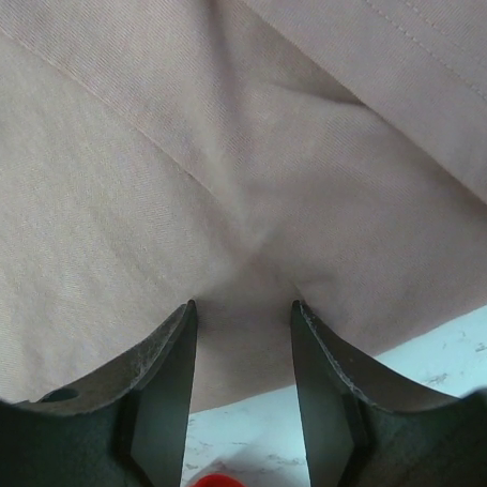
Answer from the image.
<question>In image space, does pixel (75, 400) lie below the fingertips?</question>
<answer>Yes.</answer>
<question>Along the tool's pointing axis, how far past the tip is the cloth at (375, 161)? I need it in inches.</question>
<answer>Roughly 1.1 in ahead of the tips.</answer>
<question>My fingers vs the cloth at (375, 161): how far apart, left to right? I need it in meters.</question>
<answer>Maybe 0.042 m to the right.</answer>
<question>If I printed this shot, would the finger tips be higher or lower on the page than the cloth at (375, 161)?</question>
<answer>The finger tips are lower in the shot.</answer>
